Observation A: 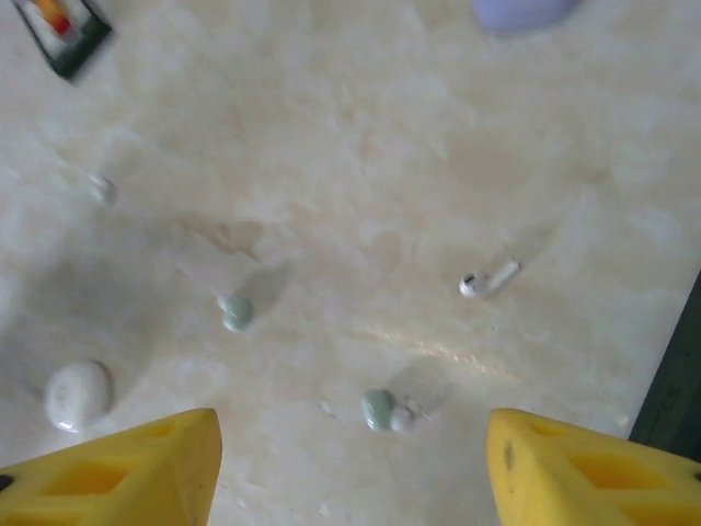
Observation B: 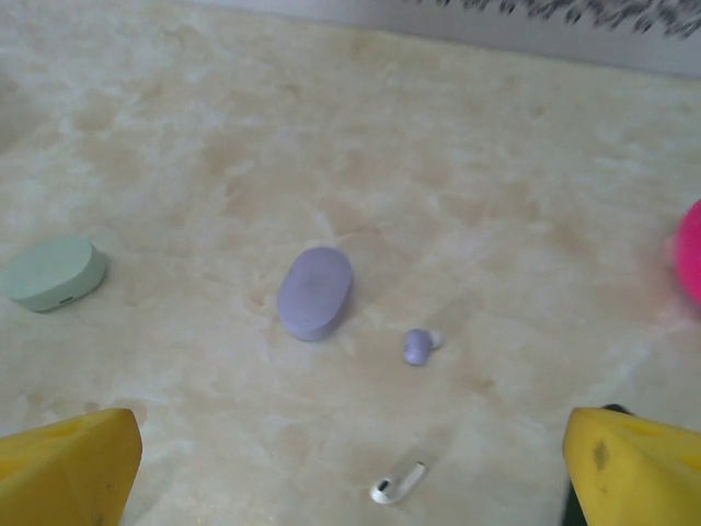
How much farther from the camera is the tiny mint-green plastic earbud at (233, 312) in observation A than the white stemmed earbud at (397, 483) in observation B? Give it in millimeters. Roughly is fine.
47mm
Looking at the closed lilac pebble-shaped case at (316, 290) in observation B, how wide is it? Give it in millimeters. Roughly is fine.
approximately 42mm
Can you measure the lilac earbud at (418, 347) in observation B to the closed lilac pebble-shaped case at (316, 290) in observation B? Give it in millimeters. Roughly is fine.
approximately 69mm
